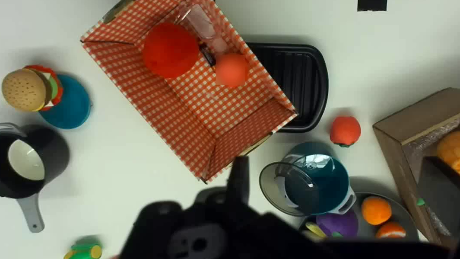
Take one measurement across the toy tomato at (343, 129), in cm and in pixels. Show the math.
True span ≈ 5.5 cm
Edges: (329, 129), (361, 129)
Span in the image = 361 - 329 = 32 px
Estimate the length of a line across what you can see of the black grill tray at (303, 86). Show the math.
True span ≈ 15.7 cm
Edges: (283, 44), (313, 129)
Span in the image = sqrt((313 - 283)^2 + (129 - 44)^2) = 90 px
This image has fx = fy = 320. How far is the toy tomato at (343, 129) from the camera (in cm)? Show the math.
Distance from the camera = focal length * true span / span in the image = 320 * 5.5 / 32 = 55.0 cm
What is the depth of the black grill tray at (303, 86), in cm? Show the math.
Distance from the camera = focal length * true span / span in the image = 320 * 15.7 / 90 = 55.8 cm
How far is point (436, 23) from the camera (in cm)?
54.3
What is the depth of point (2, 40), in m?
0.54
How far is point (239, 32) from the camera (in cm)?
54.2
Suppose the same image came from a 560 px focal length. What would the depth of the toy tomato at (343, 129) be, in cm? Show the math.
Distance from the camera = focal length * true span / span in the image = 560 * 5.5 / 32 = 96.2 cm
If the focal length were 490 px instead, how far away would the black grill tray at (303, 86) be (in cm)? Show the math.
Distance from the camera = focal length * true span / span in the image = 490 * 15.7 / 90 = 85.5 cm
